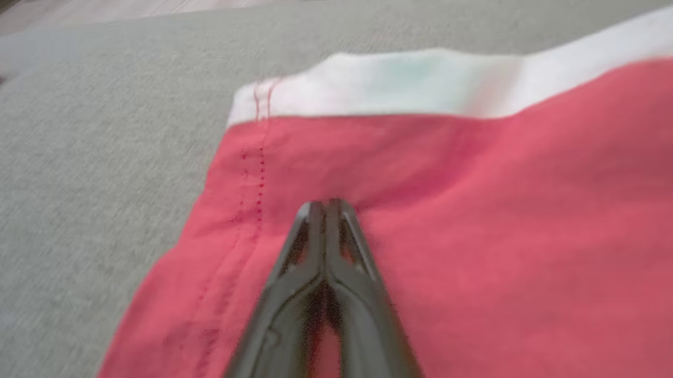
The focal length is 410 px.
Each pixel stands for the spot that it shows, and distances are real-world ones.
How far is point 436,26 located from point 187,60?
13.6 centimetres

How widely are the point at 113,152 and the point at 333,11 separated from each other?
146 millimetres

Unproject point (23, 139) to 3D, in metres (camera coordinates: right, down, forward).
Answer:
(-0.161, -0.026, 0.204)

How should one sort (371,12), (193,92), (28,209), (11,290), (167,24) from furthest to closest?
(167,24) > (371,12) > (193,92) > (28,209) > (11,290)

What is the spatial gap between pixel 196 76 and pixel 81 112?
0.063m

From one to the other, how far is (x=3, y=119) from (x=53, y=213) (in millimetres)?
116

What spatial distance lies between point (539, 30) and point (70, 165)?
0.214 m

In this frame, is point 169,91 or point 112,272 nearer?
point 112,272

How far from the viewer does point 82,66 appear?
0.258 metres

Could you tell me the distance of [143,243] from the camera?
5.36 inches

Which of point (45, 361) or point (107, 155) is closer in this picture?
point (45, 361)

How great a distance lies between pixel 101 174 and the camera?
16.7 cm

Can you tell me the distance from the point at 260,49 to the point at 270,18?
45mm

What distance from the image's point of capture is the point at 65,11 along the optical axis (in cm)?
155.6

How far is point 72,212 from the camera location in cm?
15.5

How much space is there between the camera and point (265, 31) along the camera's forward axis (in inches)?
9.41

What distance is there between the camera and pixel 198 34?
258 millimetres

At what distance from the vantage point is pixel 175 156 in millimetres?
164

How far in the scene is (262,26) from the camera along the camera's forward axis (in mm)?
246

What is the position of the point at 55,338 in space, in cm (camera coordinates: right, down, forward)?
(-8.3, 4.4, 11.9)

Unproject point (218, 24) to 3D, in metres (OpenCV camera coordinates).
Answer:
(-0.077, -0.107, 0.266)

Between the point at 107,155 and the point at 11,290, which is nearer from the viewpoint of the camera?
the point at 11,290

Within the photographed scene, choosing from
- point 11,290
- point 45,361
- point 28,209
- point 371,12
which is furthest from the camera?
point 371,12
